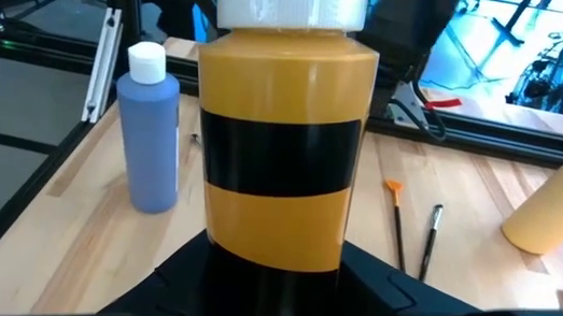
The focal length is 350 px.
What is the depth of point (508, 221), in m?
0.395
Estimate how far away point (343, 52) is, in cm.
6.1
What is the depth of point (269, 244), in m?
0.072
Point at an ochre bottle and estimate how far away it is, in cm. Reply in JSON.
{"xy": [287, 73], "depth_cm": 5.9}
